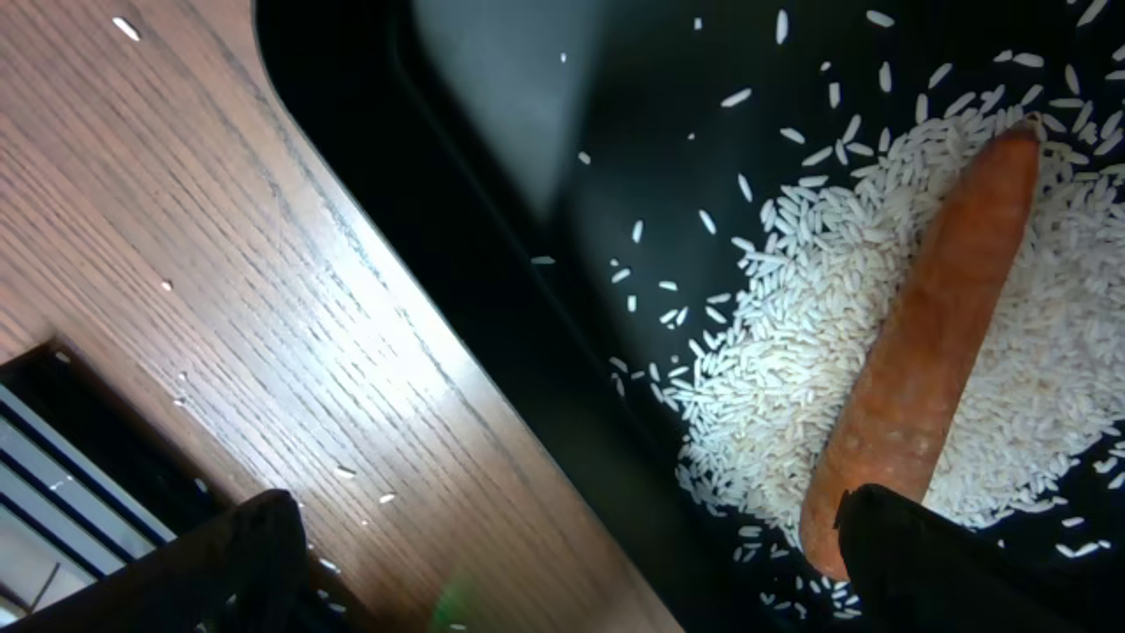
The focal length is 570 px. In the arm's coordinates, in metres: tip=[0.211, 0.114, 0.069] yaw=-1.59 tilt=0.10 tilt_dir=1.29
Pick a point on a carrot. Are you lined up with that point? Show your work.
Carrot: at (897, 419)
Spot straight below the gripper: (590, 322)
Error right in the picture: about 0.079 m
Error up in the picture: about -0.011 m
Picture right, in the arm's axes = (cos(yaw), sin(yaw)) = (cos(-1.59), sin(-1.59)) = (-0.019, -1.000)
Picture up, in the arm's axes = (-sin(yaw), cos(yaw)) = (1.000, -0.019)
Move = error right * picture right + error up * picture up = 0.079 * (-0.019, -1.000) + (-0.011) * (1.000, -0.019) = (-0.013, -0.079) m
Target = tip + move = (0.211, 0.114) + (-0.013, -0.079) = (0.198, 0.035) m
Distance to move = sqrt((-0.013)^2 + (-0.079)^2) = 0.080 m
Lined up (within 0.02 m)? 0.080 >= 0.02, so no
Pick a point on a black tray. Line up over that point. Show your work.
Black tray: at (447, 115)
Spot straight below the gripper: (590, 322)
Error right in the picture: about -0.038 m
Error up in the picture: about 0.056 m
Picture right, in the arm's axes = (cos(yaw), sin(yaw)) = (cos(-1.59), sin(-1.59)) = (-0.019, -1.000)
Picture up, in the arm's axes = (-sin(yaw), cos(yaw)) = (1.000, -0.019)
Move = error right * picture right + error up * picture up = -0.038 * (-0.019, -1.000) + 0.056 * (1.000, -0.019) = (0.057, 0.037) m
Target = tip + move = (0.211, 0.114) + (0.057, 0.037) = (0.268, 0.151) m
Distance to move = sqrt(0.057^2 + 0.037^2) = 0.068 m
Lined up before the move (within 0.02 m)? 0.068 >= 0.02, so no
